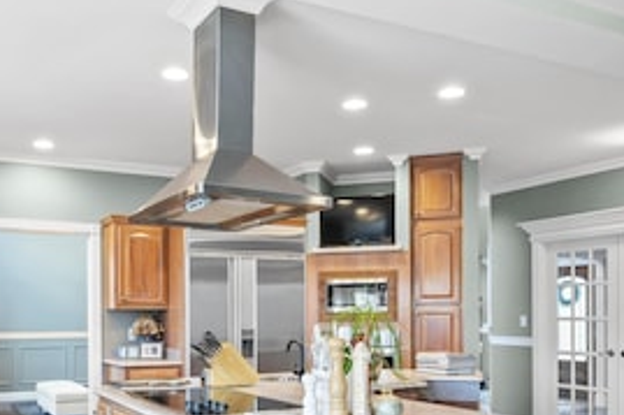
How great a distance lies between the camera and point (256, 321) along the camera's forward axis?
831cm

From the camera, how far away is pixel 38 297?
29.9ft

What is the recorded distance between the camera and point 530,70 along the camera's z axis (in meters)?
4.23

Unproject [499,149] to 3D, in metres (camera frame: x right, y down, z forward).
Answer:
(1.52, -0.44, 6.07)

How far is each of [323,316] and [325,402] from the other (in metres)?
3.68

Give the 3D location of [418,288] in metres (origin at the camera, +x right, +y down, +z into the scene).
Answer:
(0.88, 0.71, 5.88)

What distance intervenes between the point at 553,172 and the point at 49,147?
4709 mm

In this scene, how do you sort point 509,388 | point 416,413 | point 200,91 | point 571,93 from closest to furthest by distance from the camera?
point 416,413
point 200,91
point 571,93
point 509,388

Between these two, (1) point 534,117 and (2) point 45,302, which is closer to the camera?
(1) point 534,117

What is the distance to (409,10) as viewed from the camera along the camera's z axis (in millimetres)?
2994

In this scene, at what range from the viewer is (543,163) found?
6679 millimetres

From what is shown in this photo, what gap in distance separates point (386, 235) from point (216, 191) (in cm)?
357

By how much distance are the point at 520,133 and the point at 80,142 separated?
11.3 ft

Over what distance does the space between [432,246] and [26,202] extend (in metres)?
3.50

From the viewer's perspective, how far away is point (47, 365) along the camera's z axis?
8812 millimetres

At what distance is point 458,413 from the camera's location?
263cm

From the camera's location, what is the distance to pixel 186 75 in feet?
13.3

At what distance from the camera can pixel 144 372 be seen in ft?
18.0

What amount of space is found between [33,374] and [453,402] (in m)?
6.29

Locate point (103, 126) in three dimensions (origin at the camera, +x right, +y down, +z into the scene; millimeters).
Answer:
(-1557, -586, 5016)

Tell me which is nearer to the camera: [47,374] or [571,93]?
[571,93]

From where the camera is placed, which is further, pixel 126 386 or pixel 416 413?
pixel 126 386

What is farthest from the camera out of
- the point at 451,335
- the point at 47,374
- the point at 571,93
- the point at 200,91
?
the point at 47,374
